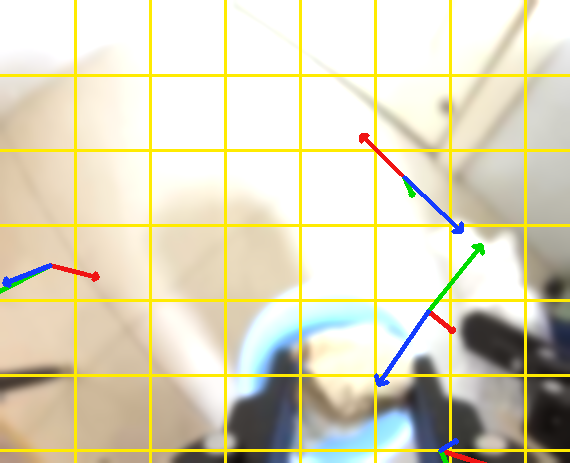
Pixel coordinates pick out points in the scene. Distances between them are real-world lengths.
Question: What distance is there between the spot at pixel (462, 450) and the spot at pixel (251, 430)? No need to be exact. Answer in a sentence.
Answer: Measured in 3D, the distance from the spot at pixel (462, 450) to the spot at pixel (251, 430) is 4 cm.

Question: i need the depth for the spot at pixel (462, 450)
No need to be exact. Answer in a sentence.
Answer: From the viewpoint of this photo, the spot at pixel (462, 450) is 6 cm away.

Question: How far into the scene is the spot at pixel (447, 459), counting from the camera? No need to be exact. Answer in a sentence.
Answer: The spot at pixel (447, 459) has a depth from the camera of 6 cm.

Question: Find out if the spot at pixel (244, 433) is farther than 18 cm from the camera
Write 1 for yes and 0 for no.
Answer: 0

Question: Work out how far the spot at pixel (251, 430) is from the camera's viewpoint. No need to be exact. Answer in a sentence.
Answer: Measured from the camera, the spot at pixel (251, 430) is 8 cm away.

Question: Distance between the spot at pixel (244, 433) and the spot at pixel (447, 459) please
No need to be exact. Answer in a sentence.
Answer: The actual distance between the spot at pixel (244, 433) and the spot at pixel (447, 459) is close to 4 cm.

